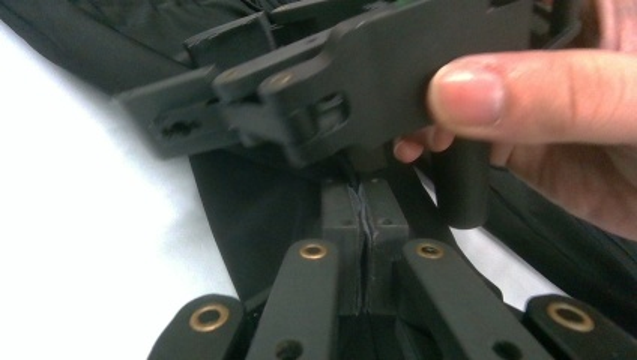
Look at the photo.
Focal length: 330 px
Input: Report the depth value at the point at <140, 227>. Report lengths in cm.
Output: 13.3
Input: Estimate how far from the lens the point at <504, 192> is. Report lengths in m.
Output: 0.205
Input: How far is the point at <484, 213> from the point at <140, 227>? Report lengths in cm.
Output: 14.9
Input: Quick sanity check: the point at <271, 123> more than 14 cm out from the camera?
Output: No.
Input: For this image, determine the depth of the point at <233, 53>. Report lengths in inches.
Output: 5.2
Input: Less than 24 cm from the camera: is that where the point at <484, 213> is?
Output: Yes.
